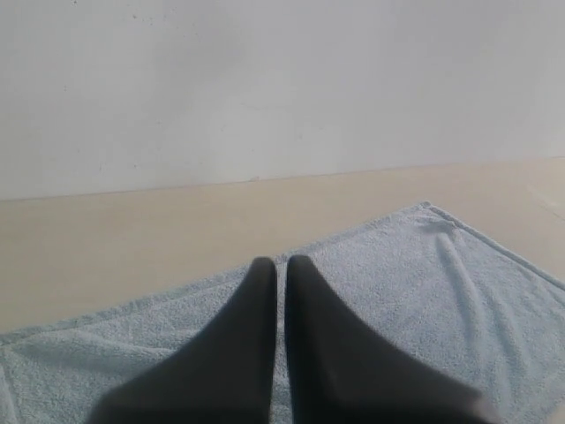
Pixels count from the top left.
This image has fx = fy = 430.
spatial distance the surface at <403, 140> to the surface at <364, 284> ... 42.8 centimeters.
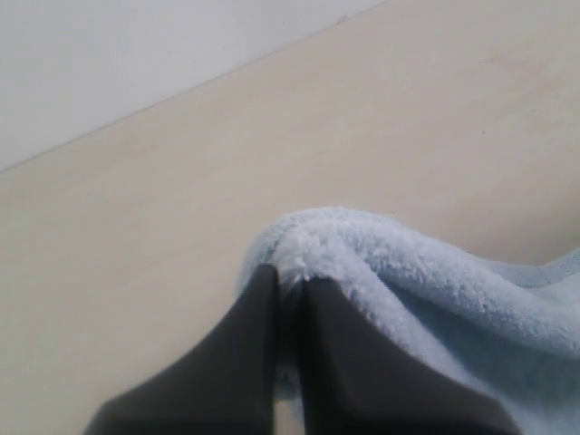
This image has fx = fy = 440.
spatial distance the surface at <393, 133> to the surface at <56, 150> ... 53.9 centimeters.
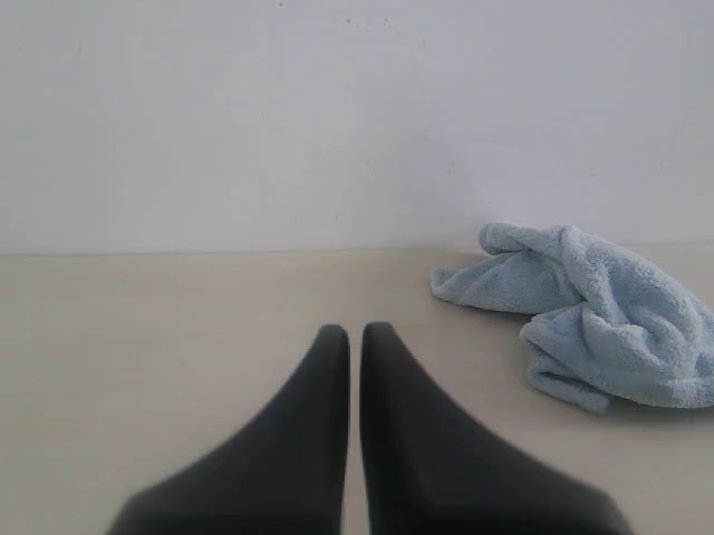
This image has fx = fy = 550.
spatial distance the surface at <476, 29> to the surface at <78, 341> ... 52.3 centimeters.
